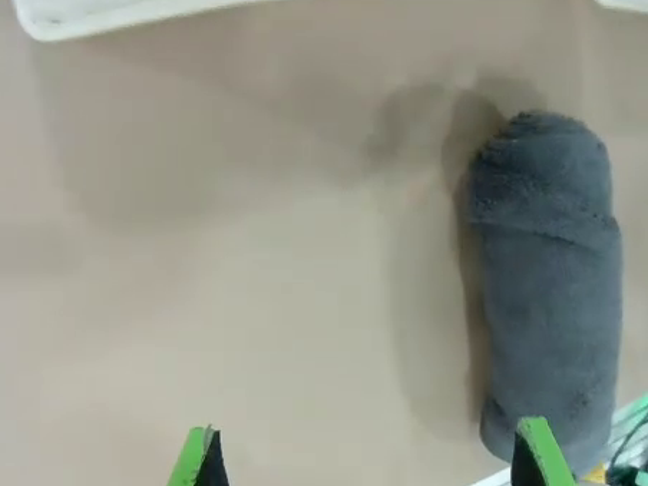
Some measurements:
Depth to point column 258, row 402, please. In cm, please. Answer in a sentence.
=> Relative to the camera, point column 258, row 402 sits at a depth of 26.6 centimeters.
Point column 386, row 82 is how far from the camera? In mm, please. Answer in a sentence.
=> Point column 386, row 82 lies at roughly 256 millimeters from the camera.
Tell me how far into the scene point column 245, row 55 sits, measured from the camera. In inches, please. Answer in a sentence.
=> In camera coordinates, point column 245, row 55 has a depth of 9.2 inches.
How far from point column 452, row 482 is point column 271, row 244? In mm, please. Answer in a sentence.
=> A straight line from point column 271, row 244 to point column 452, row 482 would be 208 millimeters long.
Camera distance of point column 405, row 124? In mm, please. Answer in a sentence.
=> Along the camera's viewing axis, point column 405, row 124 is 262 millimeters out.
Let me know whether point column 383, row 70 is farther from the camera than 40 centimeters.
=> no
